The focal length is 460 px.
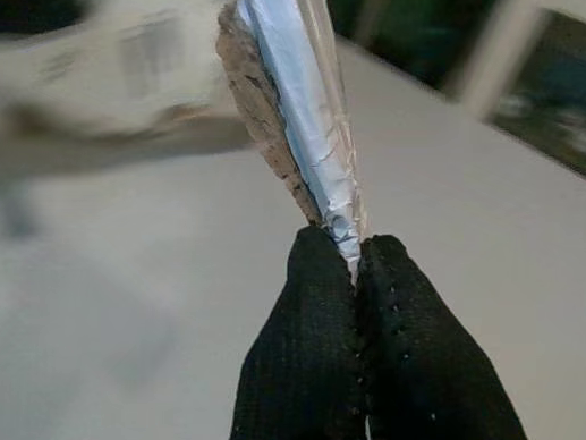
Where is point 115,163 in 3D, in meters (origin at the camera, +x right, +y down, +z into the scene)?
(-0.105, -0.033, 0.277)

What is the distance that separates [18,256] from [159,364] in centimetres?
8.7

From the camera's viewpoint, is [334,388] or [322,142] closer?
[334,388]

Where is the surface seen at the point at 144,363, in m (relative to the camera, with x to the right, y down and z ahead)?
(-0.059, 0.057, 0.187)

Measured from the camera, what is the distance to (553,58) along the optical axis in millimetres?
787

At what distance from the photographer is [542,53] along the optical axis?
795mm

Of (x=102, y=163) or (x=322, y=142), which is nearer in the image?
(x=322, y=142)

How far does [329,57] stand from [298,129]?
0.058ft

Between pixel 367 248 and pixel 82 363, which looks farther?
pixel 82 363

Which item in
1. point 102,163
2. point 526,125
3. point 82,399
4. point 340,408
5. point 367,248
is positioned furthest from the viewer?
point 526,125

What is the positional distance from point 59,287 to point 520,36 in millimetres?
853

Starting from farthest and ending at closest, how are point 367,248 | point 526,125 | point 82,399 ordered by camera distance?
point 526,125 > point 82,399 > point 367,248

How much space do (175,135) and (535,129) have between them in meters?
0.771

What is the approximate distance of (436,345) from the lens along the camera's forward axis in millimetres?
62

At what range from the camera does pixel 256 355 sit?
0.065 meters

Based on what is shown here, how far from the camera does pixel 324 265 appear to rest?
80mm

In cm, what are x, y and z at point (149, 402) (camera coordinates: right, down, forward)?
(-5.3, 6.7, 17.4)

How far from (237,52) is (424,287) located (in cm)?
6.5

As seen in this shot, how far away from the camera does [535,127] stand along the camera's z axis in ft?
2.779

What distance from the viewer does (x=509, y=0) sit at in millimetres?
781

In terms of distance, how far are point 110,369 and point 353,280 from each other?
0.133 m

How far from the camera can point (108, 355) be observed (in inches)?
7.34

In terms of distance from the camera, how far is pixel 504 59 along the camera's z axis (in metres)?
0.812
